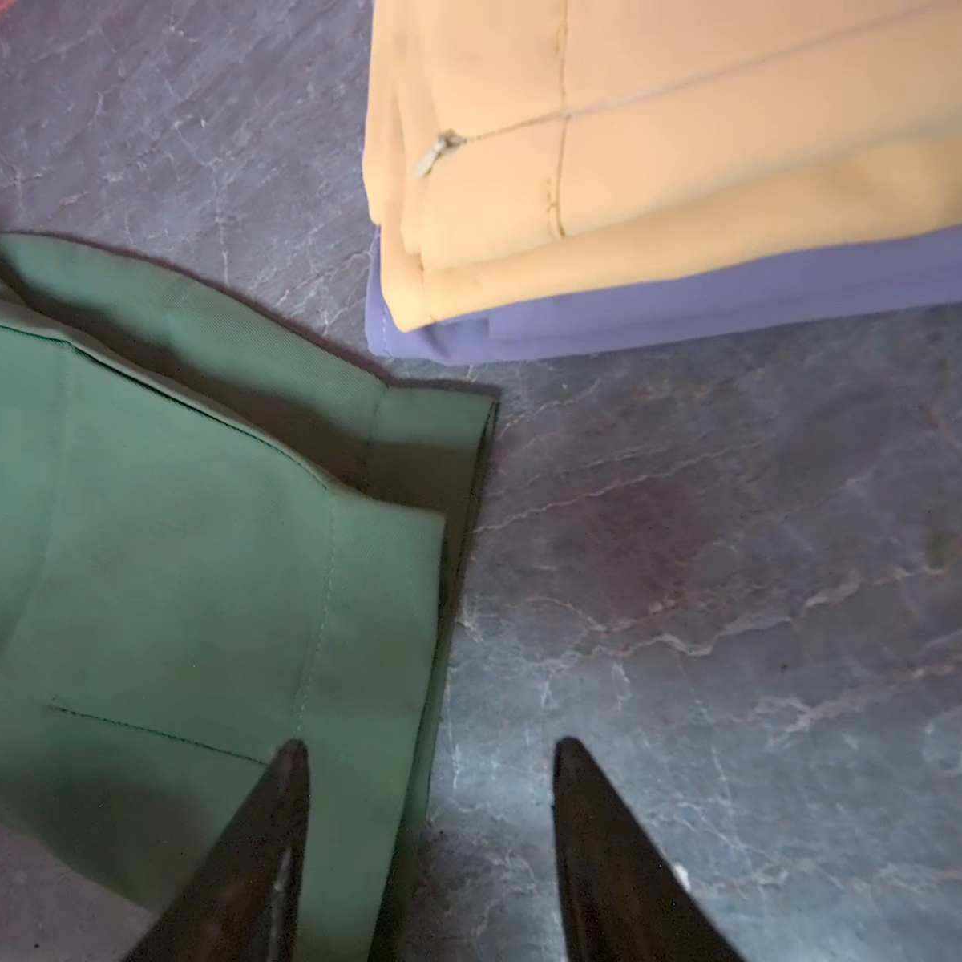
(1) Does reaching the dark green soft cloth skirt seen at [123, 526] mean moving the hand left or right?
Solution: left
(2) Would the dark green soft cloth skirt remain out ahead of the end effector after it moves 7 centimetres forward? True or false?
Solution: true
